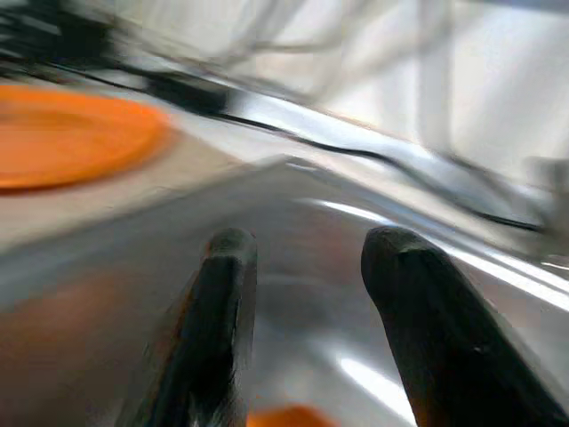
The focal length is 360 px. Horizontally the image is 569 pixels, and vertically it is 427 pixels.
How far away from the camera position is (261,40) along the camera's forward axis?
450 mm

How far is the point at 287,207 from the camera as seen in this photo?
0.32 m

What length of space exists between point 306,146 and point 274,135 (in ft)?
0.14

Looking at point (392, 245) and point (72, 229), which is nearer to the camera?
point (392, 245)

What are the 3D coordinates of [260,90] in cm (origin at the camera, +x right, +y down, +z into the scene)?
(-2.7, -15.5, 47.7)

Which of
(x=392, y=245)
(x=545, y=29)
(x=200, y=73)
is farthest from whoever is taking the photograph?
(x=200, y=73)

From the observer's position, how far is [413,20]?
0.35 m

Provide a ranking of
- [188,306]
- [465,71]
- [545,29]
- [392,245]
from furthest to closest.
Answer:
[465,71] > [545,29] > [392,245] > [188,306]

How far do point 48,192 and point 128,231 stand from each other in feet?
0.24

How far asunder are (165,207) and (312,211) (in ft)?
0.42

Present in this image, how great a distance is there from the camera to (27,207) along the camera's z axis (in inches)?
9.31

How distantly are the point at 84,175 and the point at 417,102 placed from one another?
320 millimetres

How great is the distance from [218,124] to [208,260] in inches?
15.27

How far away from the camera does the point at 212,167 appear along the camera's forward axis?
13.34 inches

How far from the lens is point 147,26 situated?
22.45 inches

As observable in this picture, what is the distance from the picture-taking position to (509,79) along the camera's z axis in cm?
32.0

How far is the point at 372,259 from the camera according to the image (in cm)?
9.7

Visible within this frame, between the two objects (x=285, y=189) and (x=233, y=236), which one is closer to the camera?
(x=233, y=236)

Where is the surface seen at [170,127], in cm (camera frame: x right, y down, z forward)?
(-12.4, -8.9, 40.0)

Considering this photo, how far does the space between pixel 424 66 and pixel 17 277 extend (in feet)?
1.22

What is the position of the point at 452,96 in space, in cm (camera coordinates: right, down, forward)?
(16.8, -10.9, 35.2)

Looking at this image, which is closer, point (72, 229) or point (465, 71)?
point (72, 229)

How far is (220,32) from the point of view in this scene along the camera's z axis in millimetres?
485
